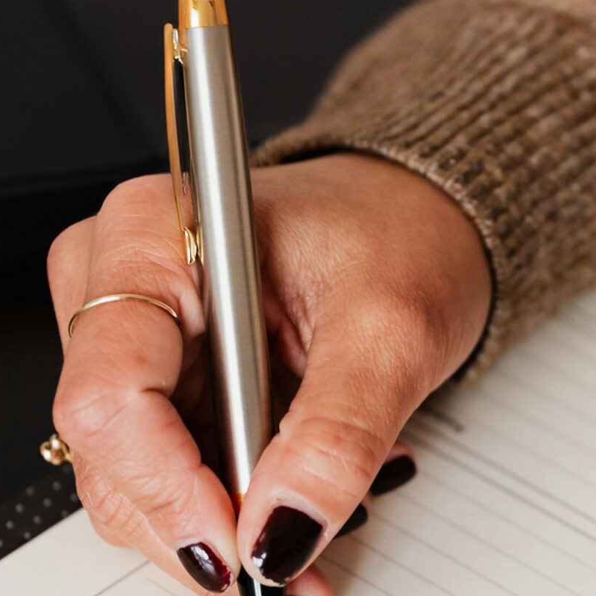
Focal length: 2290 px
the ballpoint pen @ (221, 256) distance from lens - 38.9 centimeters
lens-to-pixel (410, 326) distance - 41.7 centimeters
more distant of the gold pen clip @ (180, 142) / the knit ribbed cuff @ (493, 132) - the knit ribbed cuff
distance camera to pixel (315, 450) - 38.8 centimeters
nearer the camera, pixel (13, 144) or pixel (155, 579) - pixel (155, 579)
